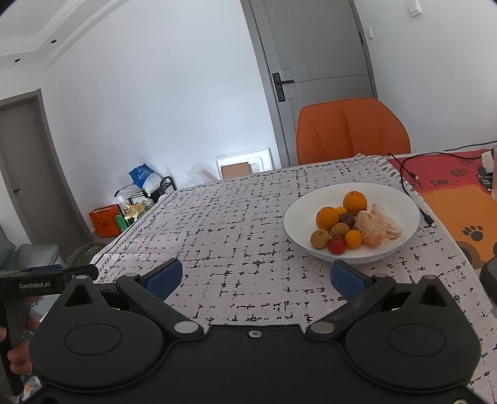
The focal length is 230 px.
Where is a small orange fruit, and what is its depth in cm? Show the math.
Pixel: (353, 238)
Endpoints: (353, 229), (353, 249)
Size in pixels = 249 - 229 = 20 px
Physical size ~ 2.6 cm
Distance from the camera = focal length * physical size / size in pixels = 230 * 2.6 / 20 = 29.9 cm
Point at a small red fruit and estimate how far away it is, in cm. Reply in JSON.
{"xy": [337, 245], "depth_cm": 28.3}
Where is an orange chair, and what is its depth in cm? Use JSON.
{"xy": [351, 130], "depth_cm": 84.4}
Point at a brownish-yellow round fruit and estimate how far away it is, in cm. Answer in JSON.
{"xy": [320, 238], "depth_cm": 30.0}
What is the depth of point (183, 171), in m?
2.03
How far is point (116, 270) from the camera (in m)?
0.38
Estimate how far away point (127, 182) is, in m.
2.16
